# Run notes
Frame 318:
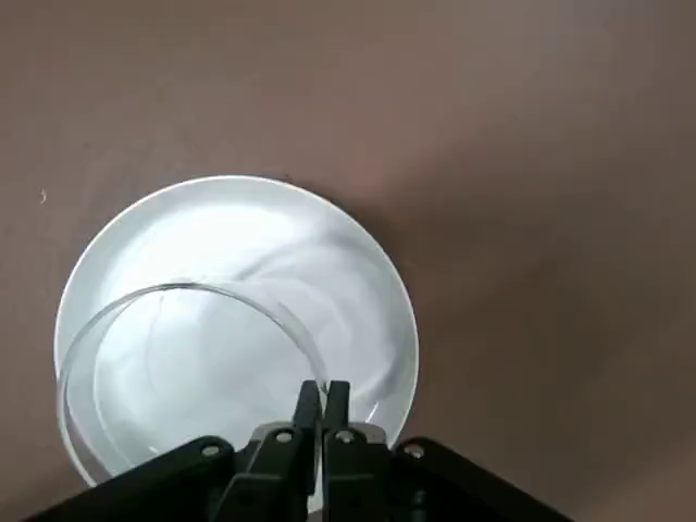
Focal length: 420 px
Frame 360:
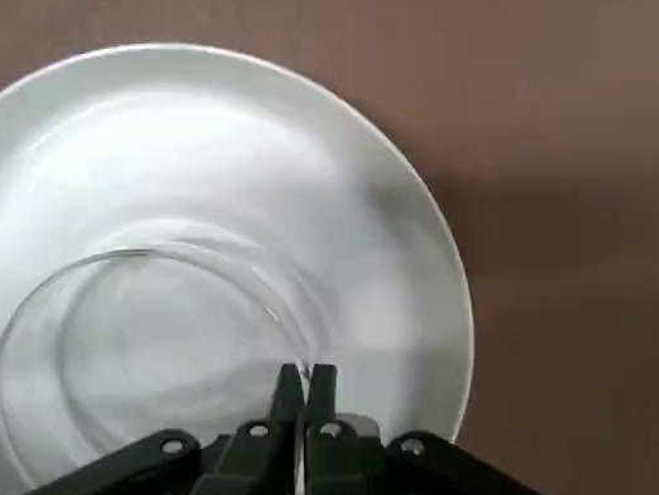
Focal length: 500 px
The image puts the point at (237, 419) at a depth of 177 millimeters.
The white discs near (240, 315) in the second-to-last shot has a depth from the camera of 191 millimeters.
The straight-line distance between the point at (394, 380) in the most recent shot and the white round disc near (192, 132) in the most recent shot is 103 millimeters.
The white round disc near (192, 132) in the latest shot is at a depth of 154 millimeters.
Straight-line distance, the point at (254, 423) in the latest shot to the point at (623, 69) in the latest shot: 151 millimeters.
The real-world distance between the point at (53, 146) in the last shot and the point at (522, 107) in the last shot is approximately 150 millimeters.
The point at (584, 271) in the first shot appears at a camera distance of 234 millimeters.
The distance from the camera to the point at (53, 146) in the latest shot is 156 millimeters.
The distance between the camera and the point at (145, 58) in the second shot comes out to 142 millimeters.
